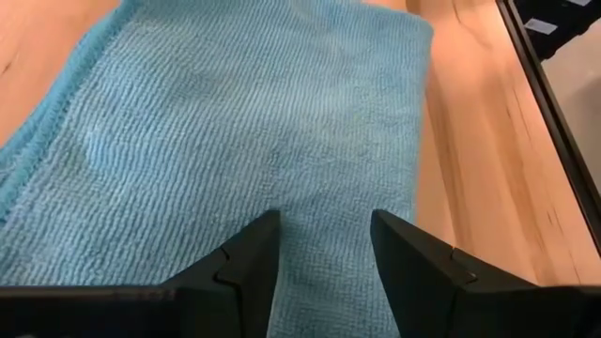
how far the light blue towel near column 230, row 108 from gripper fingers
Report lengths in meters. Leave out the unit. 0.064
